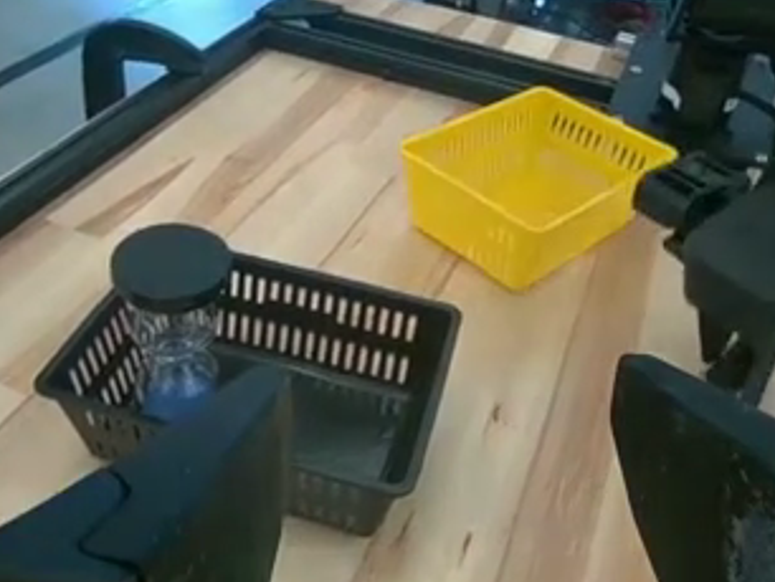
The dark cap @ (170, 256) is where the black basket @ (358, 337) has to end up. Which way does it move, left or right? left
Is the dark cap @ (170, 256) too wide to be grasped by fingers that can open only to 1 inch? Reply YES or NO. YES
